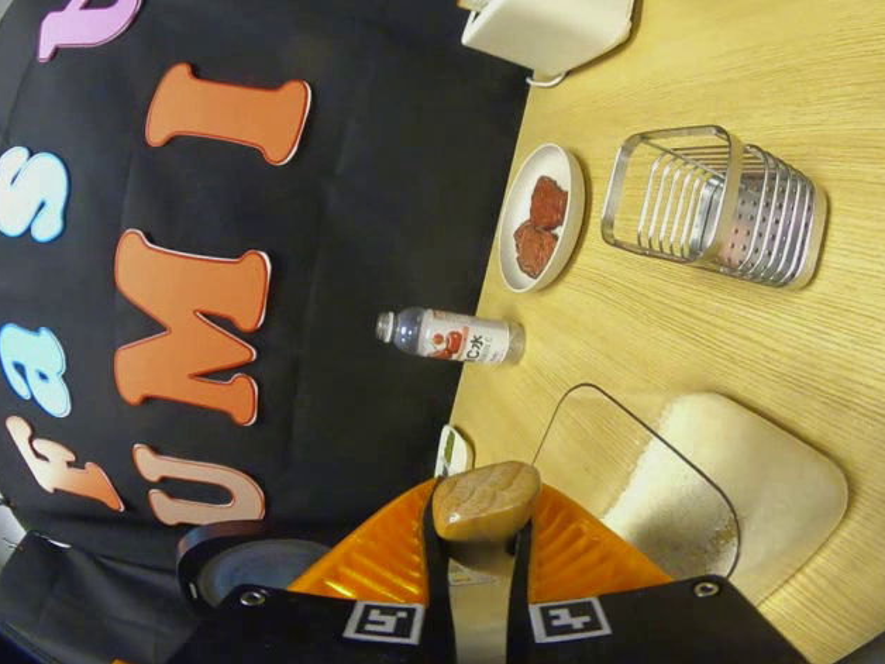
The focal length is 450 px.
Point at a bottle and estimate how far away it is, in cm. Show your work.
Location: (427, 332)
Edge pixels: (376, 325), (521, 346)
Span in pixels = √((521 − 376)² + (346 − 325)²) = 147 px
Actual span ≈ 18.7 cm
Depth = focal length × actual span / span in pixels = 450 × 18.7 / 147 = 57.2 cm
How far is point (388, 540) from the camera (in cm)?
9.7
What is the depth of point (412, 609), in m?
0.064
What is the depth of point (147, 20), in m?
0.558
